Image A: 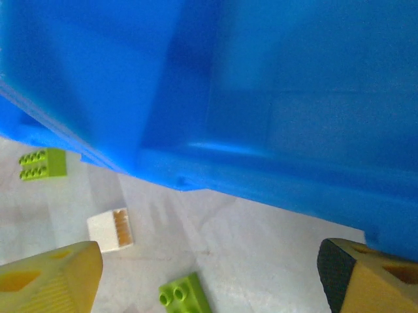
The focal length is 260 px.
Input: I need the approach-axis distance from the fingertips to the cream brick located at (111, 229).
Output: 9.0cm
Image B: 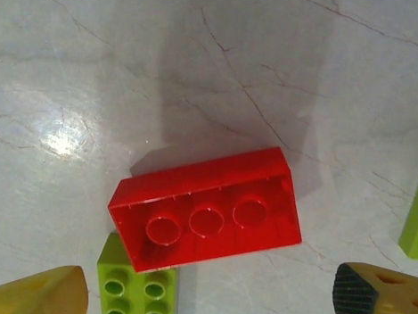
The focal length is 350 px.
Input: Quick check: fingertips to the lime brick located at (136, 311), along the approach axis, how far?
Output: 3.5cm
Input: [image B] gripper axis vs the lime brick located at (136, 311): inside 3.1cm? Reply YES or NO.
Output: NO
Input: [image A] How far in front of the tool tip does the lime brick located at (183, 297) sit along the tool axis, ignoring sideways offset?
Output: 4.0cm
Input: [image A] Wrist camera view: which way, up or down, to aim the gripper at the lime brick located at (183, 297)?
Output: down
